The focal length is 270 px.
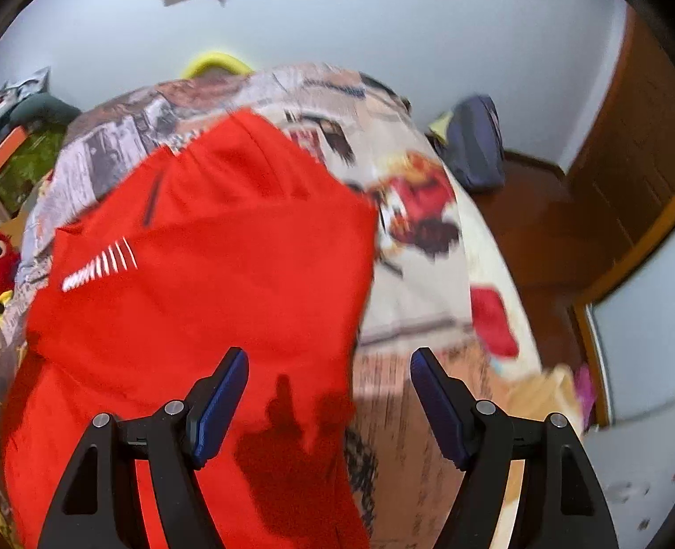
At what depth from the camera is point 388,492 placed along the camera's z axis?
15.0 cm

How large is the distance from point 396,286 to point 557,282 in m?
1.07

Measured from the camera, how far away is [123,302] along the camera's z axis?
0.18 m

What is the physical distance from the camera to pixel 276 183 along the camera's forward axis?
9.17 inches

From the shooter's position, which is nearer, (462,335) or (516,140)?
(462,335)

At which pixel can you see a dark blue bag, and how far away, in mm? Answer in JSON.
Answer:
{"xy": [473, 141], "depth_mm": 963}

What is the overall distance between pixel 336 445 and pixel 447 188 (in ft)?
1.10

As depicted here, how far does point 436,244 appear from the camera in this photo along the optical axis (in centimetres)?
30.3

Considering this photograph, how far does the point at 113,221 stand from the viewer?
23.2 cm

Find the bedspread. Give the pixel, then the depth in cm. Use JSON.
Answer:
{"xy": [424, 301], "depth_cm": 23.8}

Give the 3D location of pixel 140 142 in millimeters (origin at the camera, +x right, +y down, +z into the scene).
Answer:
(-327, -226, 326)

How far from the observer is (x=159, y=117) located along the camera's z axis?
1.163 ft

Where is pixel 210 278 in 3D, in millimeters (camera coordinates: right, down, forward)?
(-100, 3, 198)

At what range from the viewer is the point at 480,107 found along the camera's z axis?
0.92 metres

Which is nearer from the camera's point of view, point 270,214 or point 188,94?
point 270,214

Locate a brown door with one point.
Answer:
[636, 167]

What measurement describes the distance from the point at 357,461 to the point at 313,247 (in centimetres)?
17.1

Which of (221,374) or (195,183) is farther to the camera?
(195,183)

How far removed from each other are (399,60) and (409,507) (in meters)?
1.29

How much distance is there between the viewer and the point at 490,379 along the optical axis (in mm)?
192
